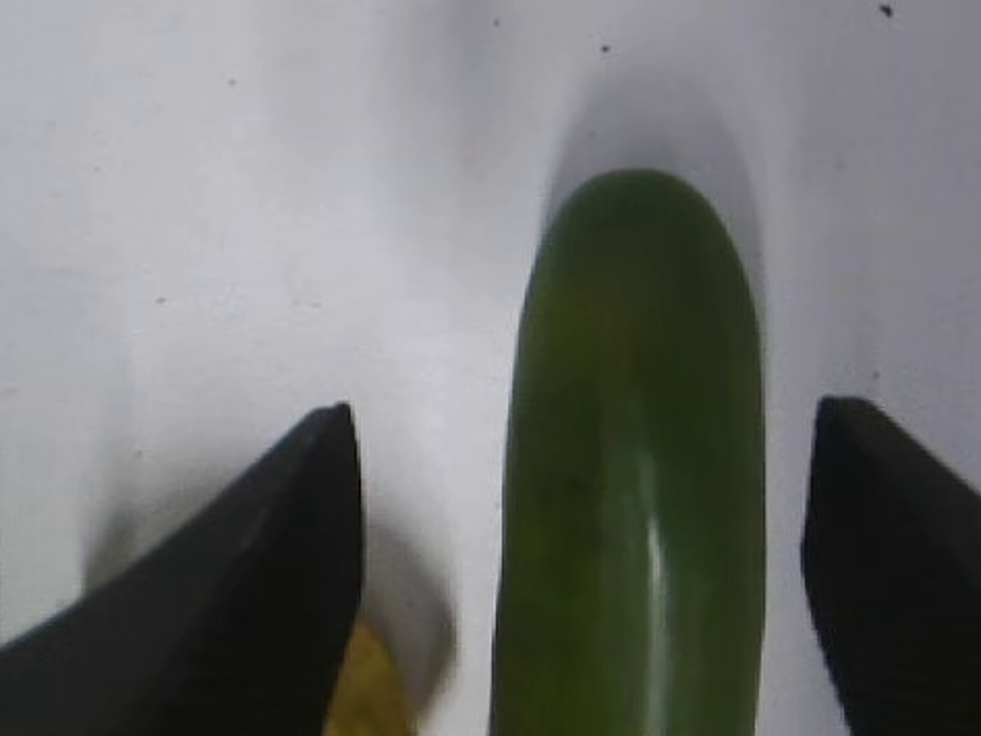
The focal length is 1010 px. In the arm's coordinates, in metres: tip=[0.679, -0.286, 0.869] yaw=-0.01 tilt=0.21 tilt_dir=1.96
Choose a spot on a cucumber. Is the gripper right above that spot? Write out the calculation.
Cucumber: at (629, 506)
Where the gripper would land: (594, 382)
Offset right in the picture ≈ 0.006 m
Offset up in the picture ≈ -0.019 m
Picture right, in the arm's axes = (cos(yaw), sin(yaw)) = (cos(-0.01), sin(-0.01)) = (1.000, -0.010)
Picture up, in the arm's axes = (-sin(yaw), cos(yaw)) = (0.010, 1.000)
Move = offset right · picture right + offset up · picture up = 0.006 · (1.000, -0.010) + (-0.019) · (0.010, 1.000) = (0.006, -0.019) m
Goal = tip + move = (0.679, -0.286) + (0.006, -0.019) = (0.685, -0.305) m
Distance to move = √(0.006² + (-0.019)²) = 0.01992 m
Lined up (within 0.02 m)? 0.01992 < 0.02, so yes
